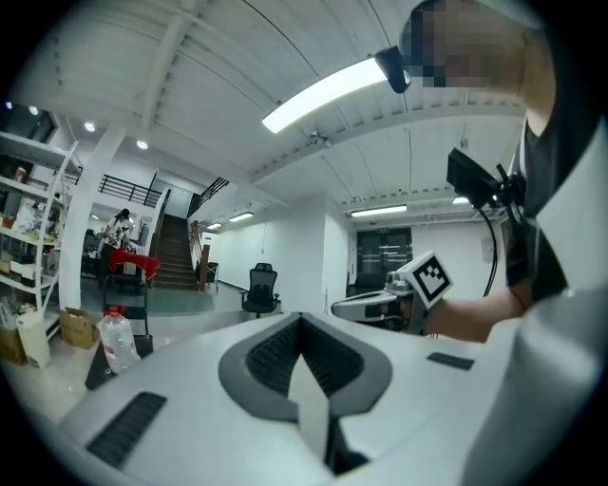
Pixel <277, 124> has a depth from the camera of 1.2 m.
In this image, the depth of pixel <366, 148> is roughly 1.8 m.
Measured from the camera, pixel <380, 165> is 2.1 m away.
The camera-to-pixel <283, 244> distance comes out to 3.6 m.
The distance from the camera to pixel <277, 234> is 3.8 m.
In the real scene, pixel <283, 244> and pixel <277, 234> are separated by 0.4 m, point to point.
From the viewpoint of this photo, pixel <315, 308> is 2.8 m away.
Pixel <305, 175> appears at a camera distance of 2.6 m.
